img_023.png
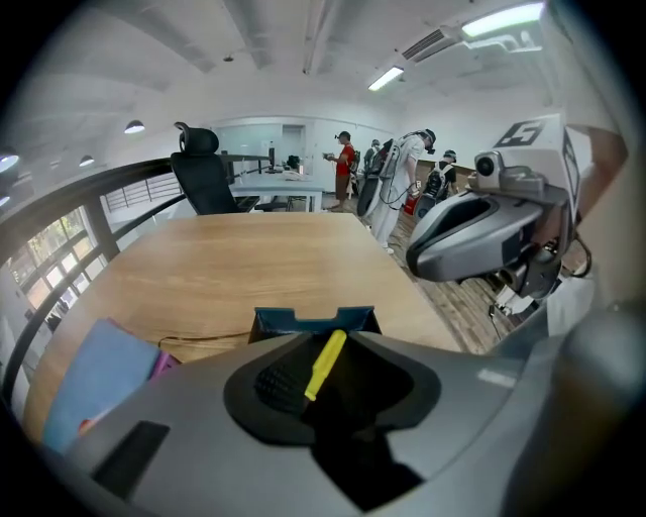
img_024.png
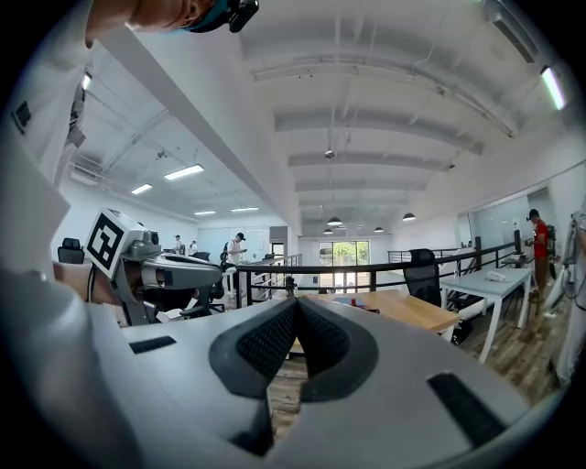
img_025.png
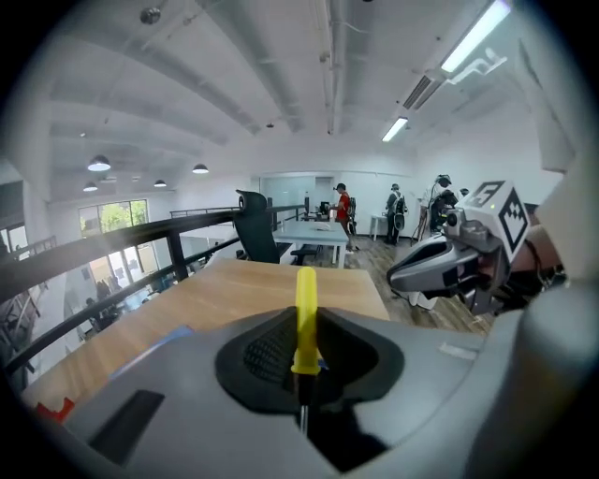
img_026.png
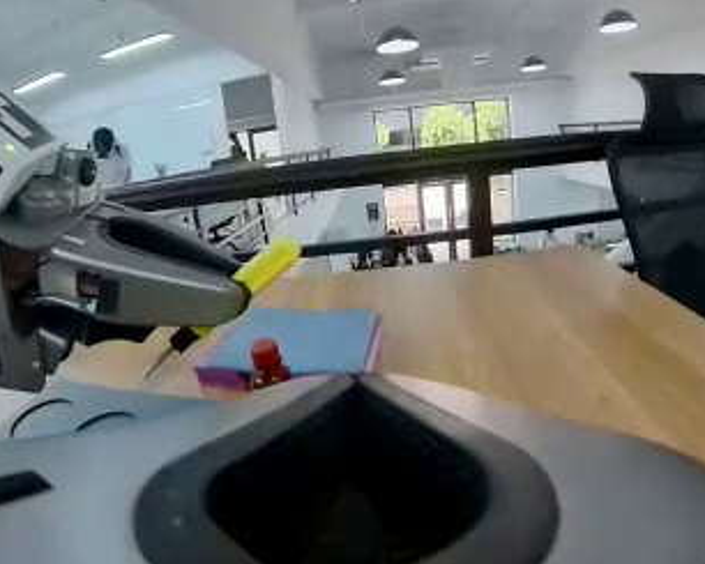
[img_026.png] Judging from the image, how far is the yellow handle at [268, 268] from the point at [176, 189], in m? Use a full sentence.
The real-world distance between the yellow handle at [268, 268] and the point at [176, 189] is approximately 0.849m.
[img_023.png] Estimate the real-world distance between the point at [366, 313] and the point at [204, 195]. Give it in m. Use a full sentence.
The straight-line distance between the point at [366, 313] and the point at [204, 195] is 0.808m.
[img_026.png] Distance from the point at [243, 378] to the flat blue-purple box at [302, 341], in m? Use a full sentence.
The distance from the flat blue-purple box at [302, 341] to the point at [243, 378] is 0.098m.
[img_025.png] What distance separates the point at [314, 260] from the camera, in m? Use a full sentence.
The z-distance from the camera to the point at [314, 260] is 2.797m.
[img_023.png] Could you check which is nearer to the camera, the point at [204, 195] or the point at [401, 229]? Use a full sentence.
Of the point at [204, 195] and the point at [401, 229], the one in front from the camera's view is the point at [204, 195].
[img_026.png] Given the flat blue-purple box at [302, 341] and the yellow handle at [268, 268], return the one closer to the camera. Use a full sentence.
Comparing the flat blue-purple box at [302, 341] and the yellow handle at [268, 268], the smaller distance from the camera belongs to the yellow handle.
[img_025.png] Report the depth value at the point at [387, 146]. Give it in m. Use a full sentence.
From the look of it, the point at [387, 146] is 3.724m from the camera.
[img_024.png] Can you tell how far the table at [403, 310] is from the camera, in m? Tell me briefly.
Measured from the camera, the table at [403, 310] is 0.725m away.
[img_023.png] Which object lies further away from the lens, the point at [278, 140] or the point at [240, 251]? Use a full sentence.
Of the point at [278, 140] and the point at [240, 251], the one sitting further away is the point at [278, 140].
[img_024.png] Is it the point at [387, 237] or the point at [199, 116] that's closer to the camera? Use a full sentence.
Between the point at [387, 237] and the point at [199, 116], the one that comes first in depth is the point at [199, 116].
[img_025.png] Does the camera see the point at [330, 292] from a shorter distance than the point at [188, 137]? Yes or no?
yes
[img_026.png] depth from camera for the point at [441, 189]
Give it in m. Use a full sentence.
In camera coordinates, the point at [441, 189] has a depth of 7.063m.
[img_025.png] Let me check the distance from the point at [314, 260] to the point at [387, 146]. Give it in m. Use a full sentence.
distance from the point at [314, 260] to the point at [387, 146] is roughly 4.416m
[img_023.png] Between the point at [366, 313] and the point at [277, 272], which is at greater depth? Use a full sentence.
Comparing the point at [277, 272] and the point at [366, 313], the more distant object is the point at [277, 272].
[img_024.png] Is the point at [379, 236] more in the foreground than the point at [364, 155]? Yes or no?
no
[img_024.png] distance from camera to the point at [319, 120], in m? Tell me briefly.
The depth of the point at [319, 120] is 2.288m.
